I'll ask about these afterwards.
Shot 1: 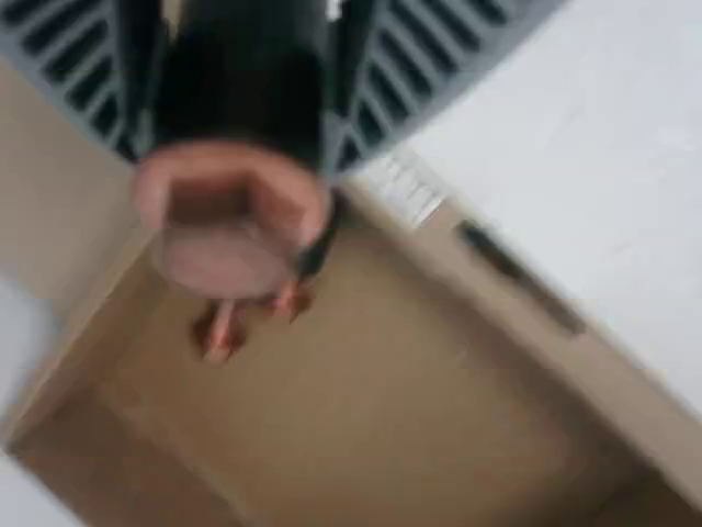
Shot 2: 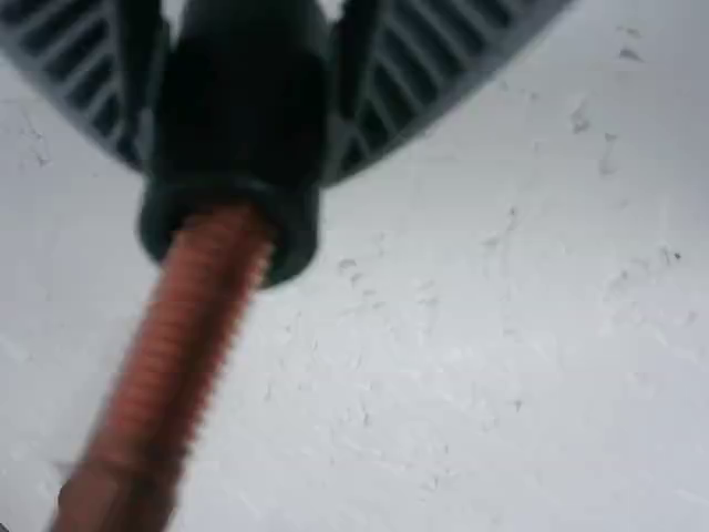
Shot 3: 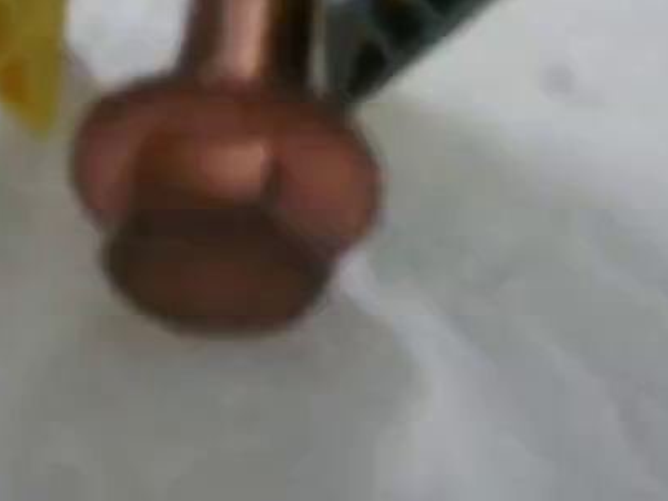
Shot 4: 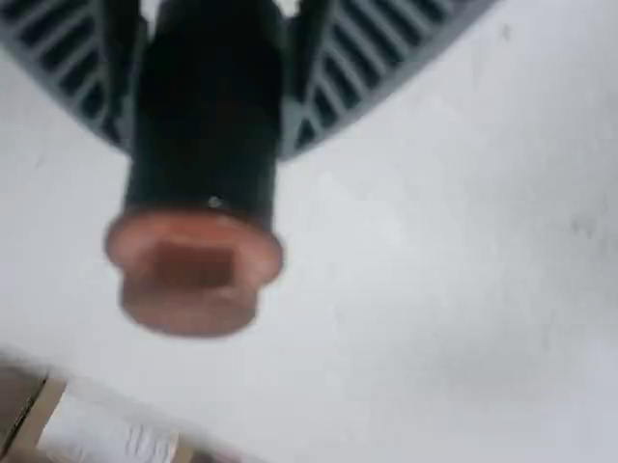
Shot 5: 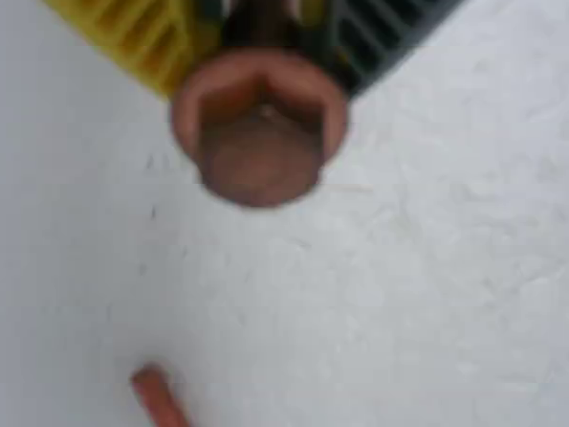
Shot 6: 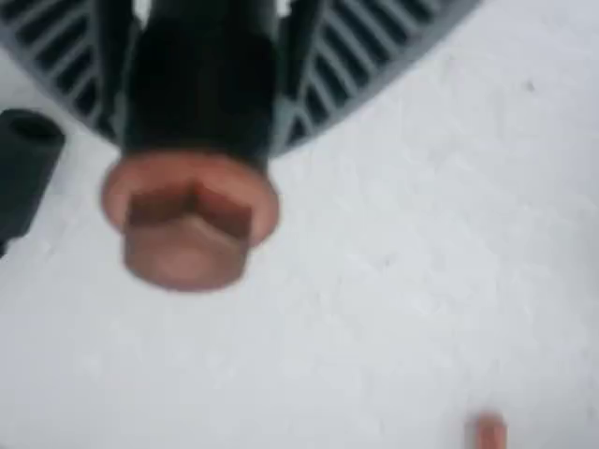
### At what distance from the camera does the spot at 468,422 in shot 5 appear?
I'd say 23.4 cm.

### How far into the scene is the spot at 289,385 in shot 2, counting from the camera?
22.0 cm.

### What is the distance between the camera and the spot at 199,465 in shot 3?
Roughly 13.5 cm from the viewpoint.

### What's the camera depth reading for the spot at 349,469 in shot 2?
The depth is 20.6 cm.

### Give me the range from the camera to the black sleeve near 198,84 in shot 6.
The camera is 10.5 cm from the black sleeve near 198,84 in shot 6.

